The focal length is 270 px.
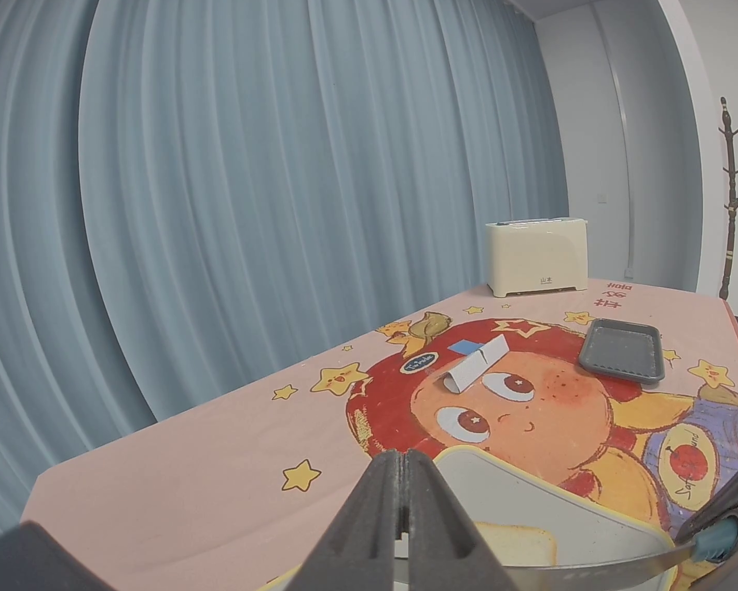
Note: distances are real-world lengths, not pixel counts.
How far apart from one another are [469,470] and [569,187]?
284.7 centimetres

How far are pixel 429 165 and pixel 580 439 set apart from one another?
4.068ft

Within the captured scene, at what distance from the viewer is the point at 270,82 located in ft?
2.499

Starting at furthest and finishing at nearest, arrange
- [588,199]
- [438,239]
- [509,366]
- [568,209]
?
[568,209] → [588,199] → [438,239] → [509,366]

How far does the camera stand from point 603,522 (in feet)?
0.329

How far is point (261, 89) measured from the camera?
0.771 m

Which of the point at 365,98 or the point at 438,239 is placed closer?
the point at 365,98

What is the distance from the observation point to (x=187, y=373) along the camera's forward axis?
73.9cm

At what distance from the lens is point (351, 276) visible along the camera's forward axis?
40.56 inches

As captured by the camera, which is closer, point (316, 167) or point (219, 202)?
point (219, 202)

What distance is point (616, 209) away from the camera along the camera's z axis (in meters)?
1.744

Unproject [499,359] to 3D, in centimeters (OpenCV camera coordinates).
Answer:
(17.5, 8.5, 33.1)

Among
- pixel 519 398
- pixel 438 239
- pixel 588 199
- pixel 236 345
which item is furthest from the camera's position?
pixel 588 199

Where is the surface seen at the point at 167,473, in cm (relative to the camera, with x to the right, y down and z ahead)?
(-23.0, 19.2, 22.5)

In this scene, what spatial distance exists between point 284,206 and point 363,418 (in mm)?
784

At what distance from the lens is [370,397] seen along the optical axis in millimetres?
317

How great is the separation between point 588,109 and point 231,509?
3129 mm

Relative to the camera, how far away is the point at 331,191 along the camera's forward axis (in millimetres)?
954

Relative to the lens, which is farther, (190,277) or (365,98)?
(365,98)

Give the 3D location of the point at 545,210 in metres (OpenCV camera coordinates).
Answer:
(1.389, -0.704, 1.854)

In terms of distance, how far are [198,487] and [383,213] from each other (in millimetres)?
1045

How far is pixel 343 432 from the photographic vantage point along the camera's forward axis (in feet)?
0.864

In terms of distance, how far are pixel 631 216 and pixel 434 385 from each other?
263.8cm
